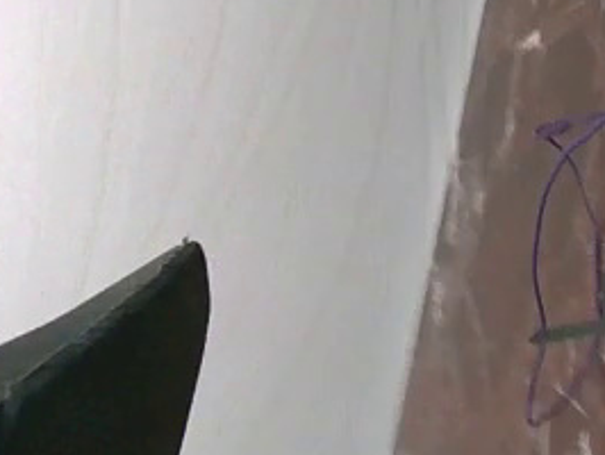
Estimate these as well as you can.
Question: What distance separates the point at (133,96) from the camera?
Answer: Around 27.6 inches.

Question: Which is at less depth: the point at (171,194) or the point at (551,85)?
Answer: The point at (551,85).

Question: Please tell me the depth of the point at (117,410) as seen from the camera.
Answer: Around 4.2 inches.

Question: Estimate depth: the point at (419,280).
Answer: Around 28.7 inches.

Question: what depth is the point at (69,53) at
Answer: Around 27.2 inches.

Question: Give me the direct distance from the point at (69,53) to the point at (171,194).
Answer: Around 5.2 inches.

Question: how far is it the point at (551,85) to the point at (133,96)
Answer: Around 13.7 inches.

